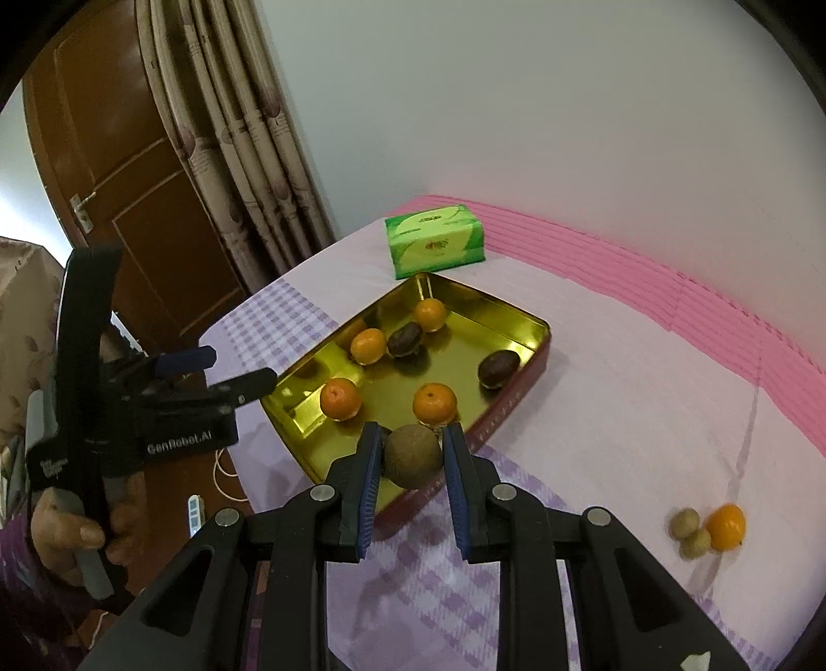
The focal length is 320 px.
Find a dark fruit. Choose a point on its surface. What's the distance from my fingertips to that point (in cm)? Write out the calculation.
Where the fingertips would meet: pixel (412, 438), depth ≈ 12.9 cm
Dark fruit: pixel (497, 366), depth ≈ 27.3 cm
Ahead = object depth − fingertip depth = 27.3 − 12.9 = 14.4 cm
Right of the fingertips ≈ 7.6 cm
Down from the fingertips ≈ -2.2 cm
Distance = √(ahead² + right² + down²) = √(14.4² + 7.6² + (-2.2)²) = 16.4 cm
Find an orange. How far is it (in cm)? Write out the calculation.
Pixel: (339, 399)
Opposite edges: (338, 377), (342, 420)
Apparent size = √((342 − 338)² + (420 − 377)²) = 43 px
Physical size ≈ 4.0 cm
Distance from the camera = focal length × physical size ÷ apparent size = 320 × 4.0 ÷ 43 = 29.8 cm
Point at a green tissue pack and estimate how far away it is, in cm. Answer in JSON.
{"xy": [440, 238], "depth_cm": 40.9}
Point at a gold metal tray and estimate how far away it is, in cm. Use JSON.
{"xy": [483, 324], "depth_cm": 34.7}
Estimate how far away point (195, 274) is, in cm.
110.3
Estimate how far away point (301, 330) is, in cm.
41.6
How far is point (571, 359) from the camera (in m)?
0.293
